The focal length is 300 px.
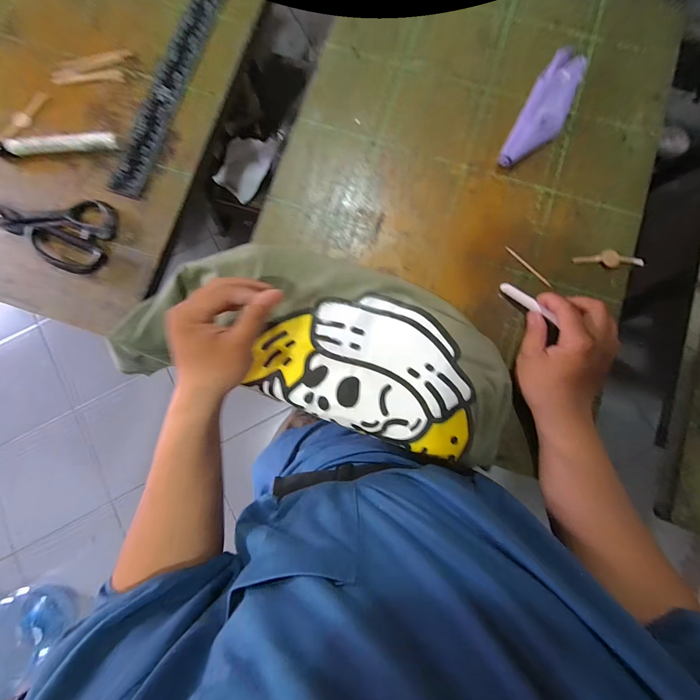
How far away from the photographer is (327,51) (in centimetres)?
36.6

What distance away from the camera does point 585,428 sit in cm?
26.4

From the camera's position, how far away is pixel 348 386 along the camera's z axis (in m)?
0.31

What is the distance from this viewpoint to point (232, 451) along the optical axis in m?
1.15

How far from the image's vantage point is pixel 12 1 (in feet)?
1.27

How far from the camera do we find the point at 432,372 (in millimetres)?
313

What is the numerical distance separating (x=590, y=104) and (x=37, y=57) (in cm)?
67.6

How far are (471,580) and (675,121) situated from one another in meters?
1.51

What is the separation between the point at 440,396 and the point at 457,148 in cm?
28.5

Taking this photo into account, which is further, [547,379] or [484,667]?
[547,379]

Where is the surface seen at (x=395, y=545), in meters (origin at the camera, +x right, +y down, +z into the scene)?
(0.031, 0.134, 0.207)

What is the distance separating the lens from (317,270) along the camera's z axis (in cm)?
32.4

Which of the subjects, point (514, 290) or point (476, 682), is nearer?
point (476, 682)

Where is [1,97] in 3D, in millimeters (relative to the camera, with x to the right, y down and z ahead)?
(-425, -307, 370)

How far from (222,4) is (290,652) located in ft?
2.08

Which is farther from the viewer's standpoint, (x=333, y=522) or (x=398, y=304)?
(x=398, y=304)

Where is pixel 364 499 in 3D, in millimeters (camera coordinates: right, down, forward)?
(12, 125, 255)

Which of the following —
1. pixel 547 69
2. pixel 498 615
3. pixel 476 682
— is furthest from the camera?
pixel 547 69

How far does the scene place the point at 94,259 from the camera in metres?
0.33

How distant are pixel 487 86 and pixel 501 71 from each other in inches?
1.00

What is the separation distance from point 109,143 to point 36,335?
65.89 inches

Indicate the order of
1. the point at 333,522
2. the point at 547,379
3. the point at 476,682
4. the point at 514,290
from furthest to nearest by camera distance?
the point at 514,290, the point at 547,379, the point at 333,522, the point at 476,682

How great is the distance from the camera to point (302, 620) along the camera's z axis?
0.16 m
